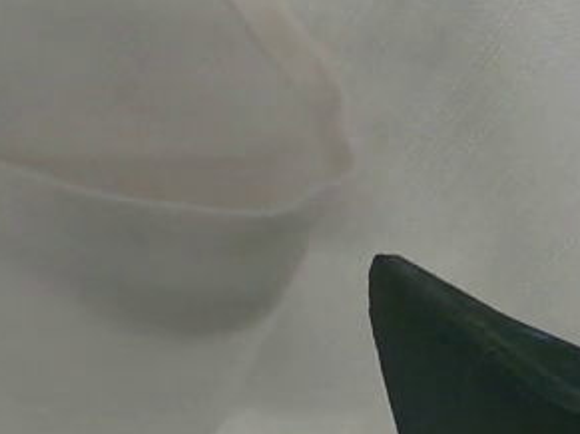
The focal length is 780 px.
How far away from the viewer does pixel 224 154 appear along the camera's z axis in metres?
0.175

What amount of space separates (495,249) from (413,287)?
2.74 inches

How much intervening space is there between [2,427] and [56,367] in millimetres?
23

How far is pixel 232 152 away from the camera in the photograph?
0.575 ft

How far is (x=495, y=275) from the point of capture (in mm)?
195

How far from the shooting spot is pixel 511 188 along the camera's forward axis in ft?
0.615

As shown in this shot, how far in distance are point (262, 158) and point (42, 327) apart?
2.65 inches

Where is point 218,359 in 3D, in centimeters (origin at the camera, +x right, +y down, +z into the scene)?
(-1.8, 3.5, 19.4)

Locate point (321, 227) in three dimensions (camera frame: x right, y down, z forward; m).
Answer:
(0.007, 0.002, 0.185)

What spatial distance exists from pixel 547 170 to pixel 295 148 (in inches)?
2.26

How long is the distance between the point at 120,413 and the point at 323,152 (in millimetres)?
84

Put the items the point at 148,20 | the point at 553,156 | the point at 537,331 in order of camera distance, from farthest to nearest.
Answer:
1. the point at 553,156
2. the point at 148,20
3. the point at 537,331

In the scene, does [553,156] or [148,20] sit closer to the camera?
[148,20]

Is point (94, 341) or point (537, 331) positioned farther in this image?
point (94, 341)

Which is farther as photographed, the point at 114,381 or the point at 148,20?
the point at 114,381

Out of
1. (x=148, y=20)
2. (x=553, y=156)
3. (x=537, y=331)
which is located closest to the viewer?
(x=537, y=331)

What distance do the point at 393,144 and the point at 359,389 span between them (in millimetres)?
64

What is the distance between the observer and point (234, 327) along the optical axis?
0.628 ft

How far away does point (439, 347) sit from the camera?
0.118 meters

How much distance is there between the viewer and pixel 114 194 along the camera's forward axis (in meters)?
0.175

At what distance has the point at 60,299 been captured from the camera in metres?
0.183

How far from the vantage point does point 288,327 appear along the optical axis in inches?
7.61

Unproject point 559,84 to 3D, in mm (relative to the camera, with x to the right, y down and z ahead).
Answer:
(58, -29, 180)
